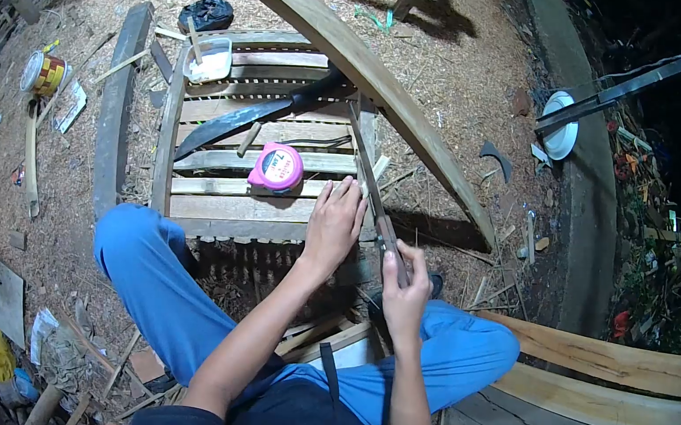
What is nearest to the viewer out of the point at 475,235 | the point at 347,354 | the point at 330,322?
the point at 347,354

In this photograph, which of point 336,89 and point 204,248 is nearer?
point 336,89

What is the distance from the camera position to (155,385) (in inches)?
23.86

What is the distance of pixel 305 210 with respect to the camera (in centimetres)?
45.6

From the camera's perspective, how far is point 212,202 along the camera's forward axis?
42.7 cm

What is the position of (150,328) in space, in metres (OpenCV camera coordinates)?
(-0.257, 0.157, 0.281)

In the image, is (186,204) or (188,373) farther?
(186,204)

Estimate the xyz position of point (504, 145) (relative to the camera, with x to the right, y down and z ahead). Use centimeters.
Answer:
(77.1, -31.4, 109.2)

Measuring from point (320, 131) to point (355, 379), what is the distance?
1.557ft

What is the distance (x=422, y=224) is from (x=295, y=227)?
61.5 centimetres

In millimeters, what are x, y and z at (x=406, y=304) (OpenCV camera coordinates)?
(91, 125, 351)

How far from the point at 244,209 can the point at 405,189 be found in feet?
2.078

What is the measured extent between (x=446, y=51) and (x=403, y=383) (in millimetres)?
1343

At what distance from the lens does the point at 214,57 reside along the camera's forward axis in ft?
1.502

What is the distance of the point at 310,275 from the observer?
0.373 m

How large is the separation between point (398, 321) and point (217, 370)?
24.9cm

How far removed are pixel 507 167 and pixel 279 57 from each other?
108.5cm

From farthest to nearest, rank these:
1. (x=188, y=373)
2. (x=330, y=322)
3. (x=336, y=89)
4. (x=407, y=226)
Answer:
(x=407, y=226)
(x=330, y=322)
(x=336, y=89)
(x=188, y=373)

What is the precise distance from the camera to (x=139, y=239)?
0.273 metres

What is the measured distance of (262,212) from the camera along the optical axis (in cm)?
44.4

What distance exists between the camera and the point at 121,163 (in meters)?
0.668

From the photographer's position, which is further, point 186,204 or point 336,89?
point 336,89

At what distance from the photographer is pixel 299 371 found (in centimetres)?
45.3
